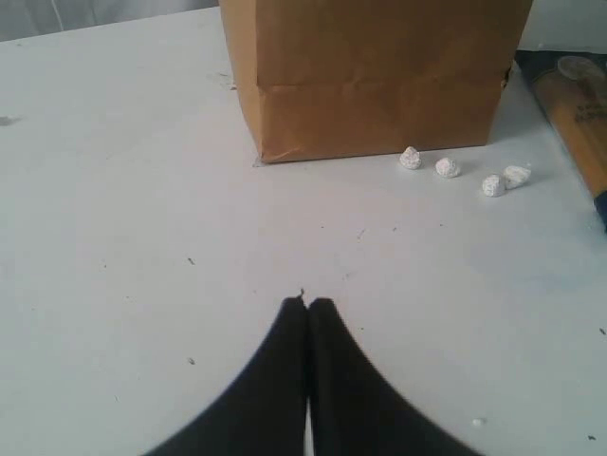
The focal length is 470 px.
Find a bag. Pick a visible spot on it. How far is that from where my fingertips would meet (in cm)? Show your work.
Where the fingertips would meet: at (308, 331), depth ≈ 12.0 cm
Bag: at (342, 78), depth ≈ 35.8 cm
Forward = object depth − fingertip depth = 35.8 − 12.0 = 23.8 cm
Right of the fingertips ≈ 3.0 cm
Down from the fingertips ≈ -13.0 cm
Total distance = √(forward² + right² + down²) = √(23.8² + 3.0² + (-13.0)²) = 27.3 cm
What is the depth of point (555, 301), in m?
0.303
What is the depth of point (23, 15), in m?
0.666
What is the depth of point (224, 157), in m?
0.423
